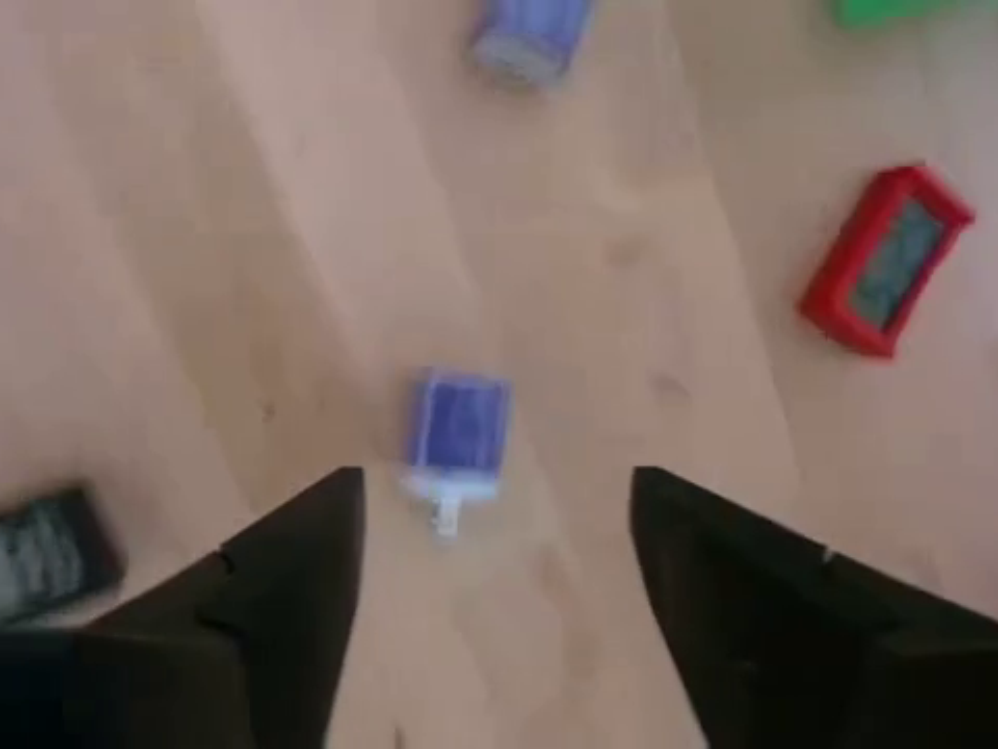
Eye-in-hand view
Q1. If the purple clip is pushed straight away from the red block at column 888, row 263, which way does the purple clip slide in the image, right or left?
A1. Left

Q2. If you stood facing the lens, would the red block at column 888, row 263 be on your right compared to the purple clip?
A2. No

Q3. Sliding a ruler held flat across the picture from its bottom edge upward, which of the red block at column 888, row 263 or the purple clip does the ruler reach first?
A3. The purple clip

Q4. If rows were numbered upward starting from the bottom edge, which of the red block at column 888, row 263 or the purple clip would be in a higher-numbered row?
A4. The red block

